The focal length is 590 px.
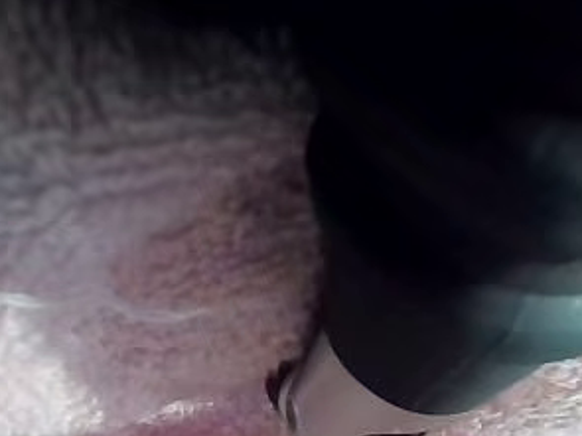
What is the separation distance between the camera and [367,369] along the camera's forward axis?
0.067 m

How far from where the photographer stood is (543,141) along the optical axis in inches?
2.22

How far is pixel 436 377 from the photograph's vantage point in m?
0.066

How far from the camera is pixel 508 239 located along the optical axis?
2.44 inches

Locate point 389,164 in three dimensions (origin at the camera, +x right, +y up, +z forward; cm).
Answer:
(1.1, 0.6, 6.8)

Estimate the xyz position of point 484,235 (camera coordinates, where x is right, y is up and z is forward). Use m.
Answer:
(0.021, -0.002, 0.063)

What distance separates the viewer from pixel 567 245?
0.060 metres

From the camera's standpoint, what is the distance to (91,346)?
0.084m

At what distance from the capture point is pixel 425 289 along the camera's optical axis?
0.222 feet

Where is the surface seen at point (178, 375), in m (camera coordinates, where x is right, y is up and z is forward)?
(-0.017, -0.023, 0.087)

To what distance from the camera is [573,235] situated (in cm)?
5.9

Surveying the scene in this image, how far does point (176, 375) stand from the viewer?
0.286 feet
